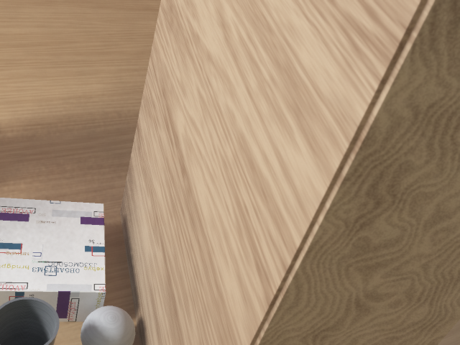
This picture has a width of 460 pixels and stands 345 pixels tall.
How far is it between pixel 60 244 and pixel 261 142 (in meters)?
0.454

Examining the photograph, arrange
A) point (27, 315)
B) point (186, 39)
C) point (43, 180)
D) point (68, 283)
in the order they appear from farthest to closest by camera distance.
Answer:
point (43, 180)
point (68, 283)
point (27, 315)
point (186, 39)

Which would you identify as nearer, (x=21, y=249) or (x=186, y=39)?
(x=186, y=39)

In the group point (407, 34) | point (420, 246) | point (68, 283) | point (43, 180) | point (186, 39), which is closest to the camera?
point (407, 34)

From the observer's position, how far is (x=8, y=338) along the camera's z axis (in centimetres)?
65.8

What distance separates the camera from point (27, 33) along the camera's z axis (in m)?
1.254

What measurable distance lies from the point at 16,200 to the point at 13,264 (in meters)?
0.116

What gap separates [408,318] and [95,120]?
0.790 metres

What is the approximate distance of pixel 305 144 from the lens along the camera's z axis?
1.096 feet

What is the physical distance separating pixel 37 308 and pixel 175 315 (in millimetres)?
172

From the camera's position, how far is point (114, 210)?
917mm

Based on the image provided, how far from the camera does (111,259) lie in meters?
0.840

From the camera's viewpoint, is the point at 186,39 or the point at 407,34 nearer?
the point at 407,34

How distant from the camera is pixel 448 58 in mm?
262

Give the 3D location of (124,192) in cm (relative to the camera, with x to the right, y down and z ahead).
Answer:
(-16.3, 3.1, 88.1)

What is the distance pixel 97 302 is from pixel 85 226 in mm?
116

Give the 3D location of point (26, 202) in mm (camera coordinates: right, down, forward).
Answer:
(-284, 42, 795)

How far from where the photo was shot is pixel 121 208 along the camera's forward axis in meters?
0.901

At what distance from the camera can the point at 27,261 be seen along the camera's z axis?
2.363ft

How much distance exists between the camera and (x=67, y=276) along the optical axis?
0.719 m

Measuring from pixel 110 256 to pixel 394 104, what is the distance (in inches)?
25.41

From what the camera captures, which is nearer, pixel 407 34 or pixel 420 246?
pixel 407 34

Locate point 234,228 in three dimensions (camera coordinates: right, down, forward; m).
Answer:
(0.004, 0.043, 0.437)
